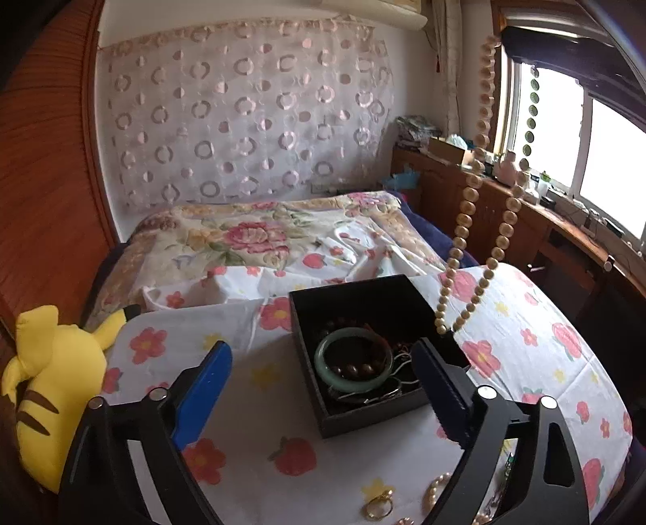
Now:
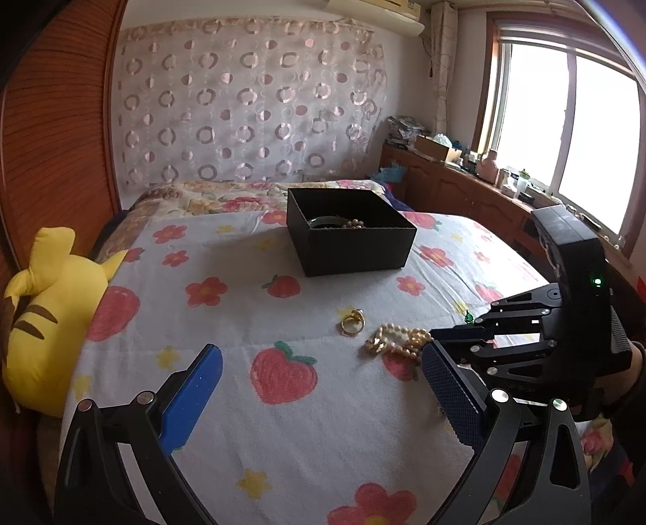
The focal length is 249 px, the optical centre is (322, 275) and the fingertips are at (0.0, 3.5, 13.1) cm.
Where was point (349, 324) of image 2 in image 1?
[375, 506]
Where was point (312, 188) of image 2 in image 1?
[320, 289]
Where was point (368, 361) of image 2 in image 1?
out of view
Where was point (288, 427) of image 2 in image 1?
out of view
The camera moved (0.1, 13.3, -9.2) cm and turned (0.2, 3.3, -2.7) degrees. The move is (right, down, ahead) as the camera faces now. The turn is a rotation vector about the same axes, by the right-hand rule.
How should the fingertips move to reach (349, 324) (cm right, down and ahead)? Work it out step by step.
Same point in image 1: (375, 506)
Lens distortion: too large to triangulate
Estimated depth: about 21.8 cm
Right of the camera = (x - centre x) * depth / focal length = (349 - 322) * 21.8 / 249 = 2.4 cm
Down from the camera = (y - centre y) * depth / focal length = (324 - 275) * 21.8 / 249 = 4.3 cm
Offset = (right, down, depth) - fingertips = (2.4, 4.3, 21.8) - (0.0, 3.5, 13.1) = (2.4, 0.8, 8.7) cm
Between the fingers? no
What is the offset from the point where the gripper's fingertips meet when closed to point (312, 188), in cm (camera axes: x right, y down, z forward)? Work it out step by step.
Same point in image 1: (320, 289)
Lens distortion: small
Corrected for the turn = (320, 289) rotated by (-0.2, -3.3, 2.7) degrees = (305, 289)
Shift in y = 289 - 188 = 101 px
Pixels from centre = 289 - 275 = 14 px
Depth = (focal length * move down - pixels from centre * move ahead) / shift = (249 * 13.3 - 14 * (-9.2)) / 101 = (3311.7 - (-128.8)) / 101 = 3440.5 / 101 = 34.1 cm
Right of the camera: about -1.4 cm
Down from the camera: about -12.3 cm
Offset = (right, down, depth) - fingertips = (-1.4, -12.3, 34.1) - (0.0, 3.5, 13.1) = (-1.4, -15.8, 21.0) cm
Between the fingers? no
